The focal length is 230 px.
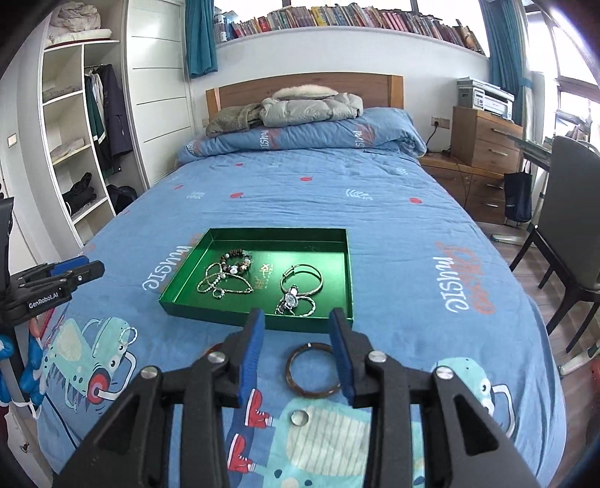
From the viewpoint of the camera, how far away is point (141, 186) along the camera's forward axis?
1372 mm

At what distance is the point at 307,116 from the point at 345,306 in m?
1.169

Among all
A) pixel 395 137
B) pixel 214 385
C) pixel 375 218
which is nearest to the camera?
pixel 214 385

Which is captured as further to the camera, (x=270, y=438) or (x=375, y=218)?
(x=375, y=218)

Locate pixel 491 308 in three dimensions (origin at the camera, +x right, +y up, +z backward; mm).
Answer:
(335, -96, -283)

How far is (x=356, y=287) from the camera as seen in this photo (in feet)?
1.197

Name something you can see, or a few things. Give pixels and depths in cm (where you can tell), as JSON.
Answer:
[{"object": "beaded bracelet", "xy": [236, 261]}, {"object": "bookshelf", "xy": [337, 18]}, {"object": "bed", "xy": [300, 195], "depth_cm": 68.0}, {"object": "silver bangle", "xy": [302, 278]}, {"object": "chain necklace", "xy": [225, 283]}, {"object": "watch", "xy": [289, 299], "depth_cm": 33.6}]

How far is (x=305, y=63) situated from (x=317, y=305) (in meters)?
1.792

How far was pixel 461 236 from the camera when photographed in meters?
0.460

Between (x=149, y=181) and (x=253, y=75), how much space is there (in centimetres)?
115.1

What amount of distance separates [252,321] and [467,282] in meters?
0.410

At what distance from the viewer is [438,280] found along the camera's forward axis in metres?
0.355

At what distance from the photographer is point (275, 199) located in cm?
67.1

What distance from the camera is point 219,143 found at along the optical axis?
127.6 centimetres

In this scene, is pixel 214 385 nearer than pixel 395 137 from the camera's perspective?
Yes

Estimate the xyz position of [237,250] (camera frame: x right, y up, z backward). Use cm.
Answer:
(-12.0, 0.3, -44.9)

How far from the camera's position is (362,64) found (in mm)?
1230

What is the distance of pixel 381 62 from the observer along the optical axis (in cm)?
118.9
